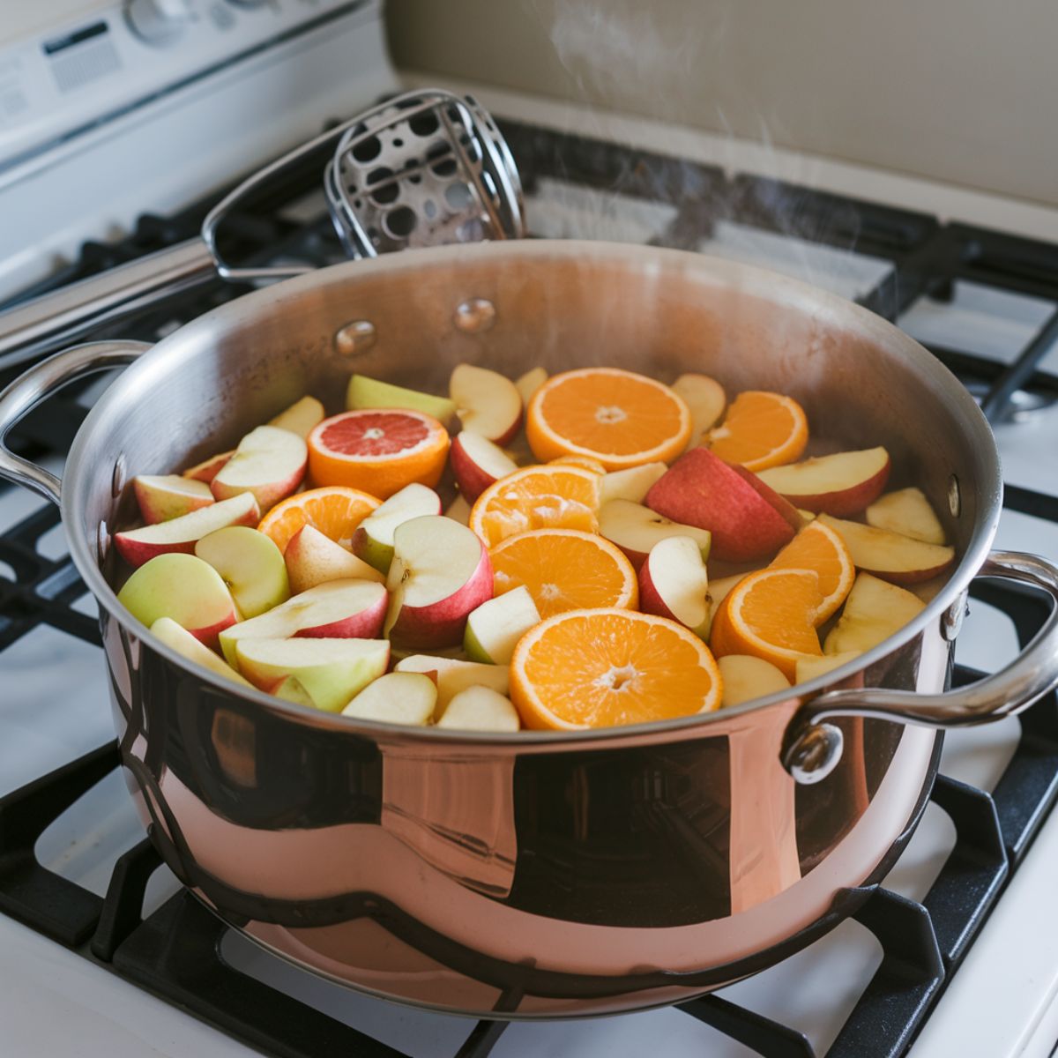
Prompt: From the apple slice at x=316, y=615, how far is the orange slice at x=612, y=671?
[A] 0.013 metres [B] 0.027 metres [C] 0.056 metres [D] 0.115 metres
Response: [D] 0.115 metres

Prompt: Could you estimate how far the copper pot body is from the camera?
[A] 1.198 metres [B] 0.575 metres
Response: [B] 0.575 metres

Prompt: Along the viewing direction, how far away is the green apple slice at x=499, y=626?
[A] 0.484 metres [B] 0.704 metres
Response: [B] 0.704 metres

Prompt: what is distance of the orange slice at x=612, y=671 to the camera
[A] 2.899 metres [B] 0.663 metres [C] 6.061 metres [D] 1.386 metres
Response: [B] 0.663 metres

